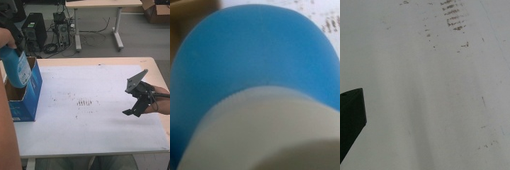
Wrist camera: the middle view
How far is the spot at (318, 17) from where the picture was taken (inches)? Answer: 17.5 inches.
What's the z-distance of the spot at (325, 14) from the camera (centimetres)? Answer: The spot at (325, 14) sits about 44.4 centimetres away.
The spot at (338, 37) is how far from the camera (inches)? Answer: I'd estimate 17.8 inches.
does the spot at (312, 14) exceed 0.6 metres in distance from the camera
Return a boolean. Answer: False
